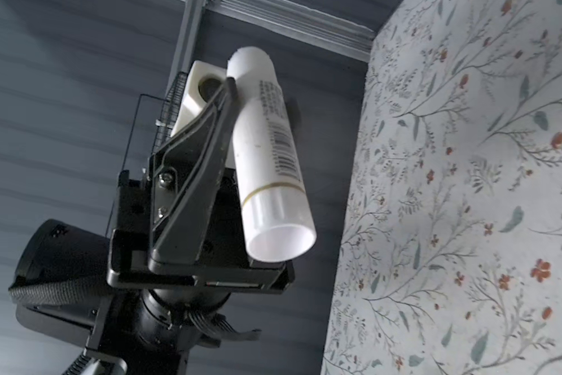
Quick check: width of the white barcoded tube at [279, 226]?
Answer:
~2.3 cm
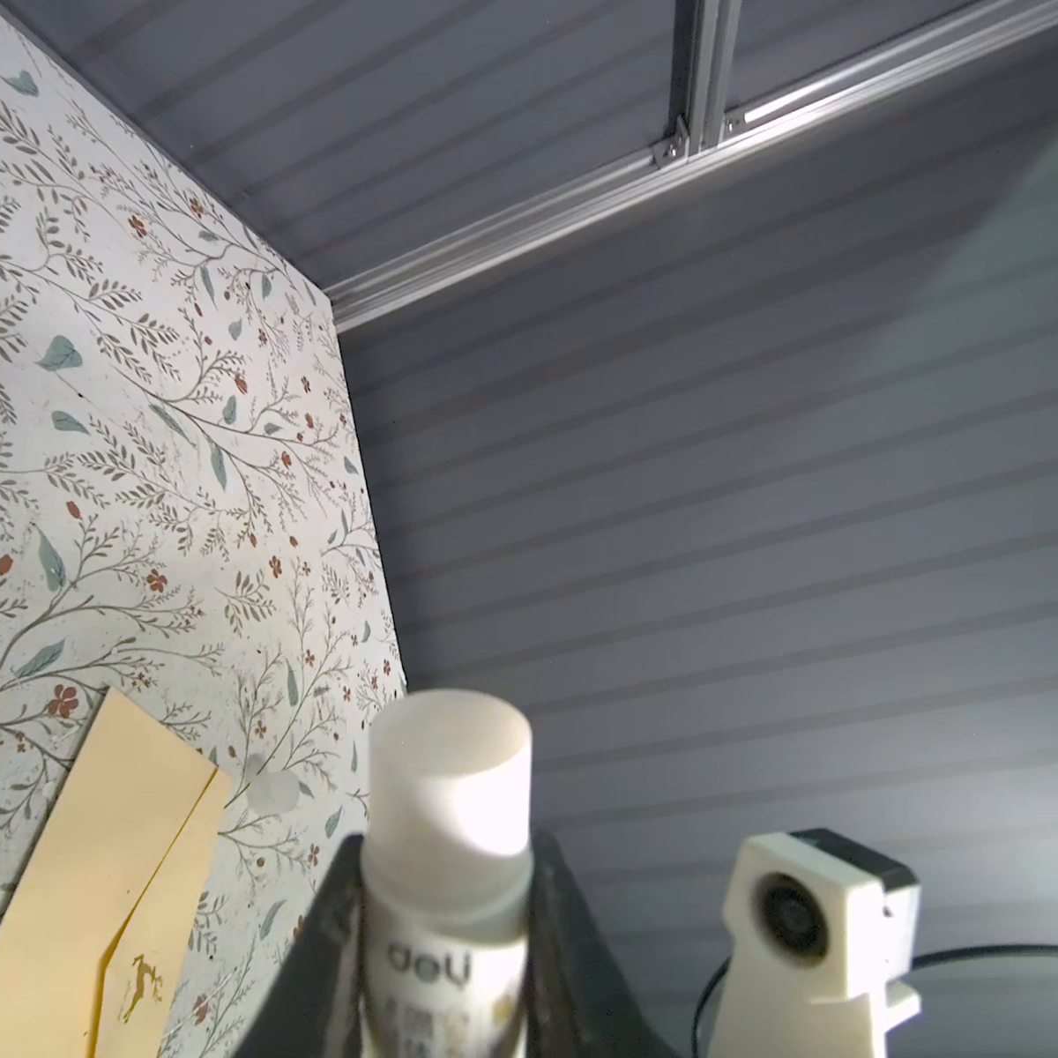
Quick check: width of the small translucent cap?
Answer:
~2.1 cm
